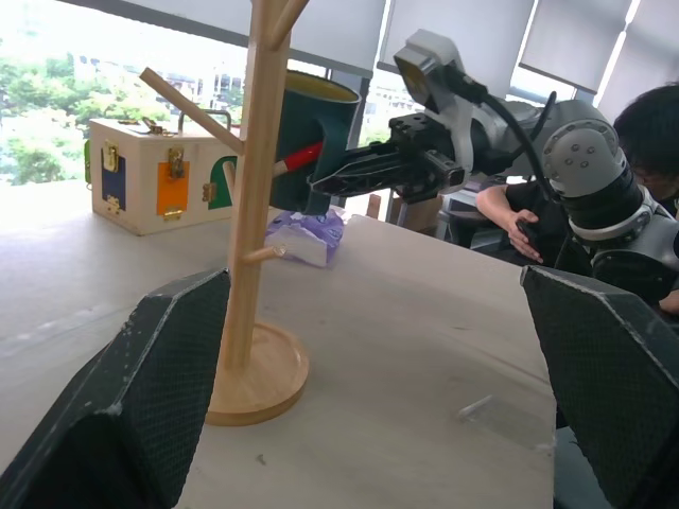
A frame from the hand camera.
I need to know: is pixel (x=375, y=355) over 80 centimeters from the camera? Reply YES or NO.
NO

Please compute the straight-line distance between pixel (x=427, y=400) and pixel (x=472, y=143).
21.0 centimeters

Pixel (x=472, y=143) is further than pixel (x=187, y=100) by how much?
10.0 centimeters

How far away does pixel (x=312, y=350) sit from the point where this was shot?
38.0 centimeters

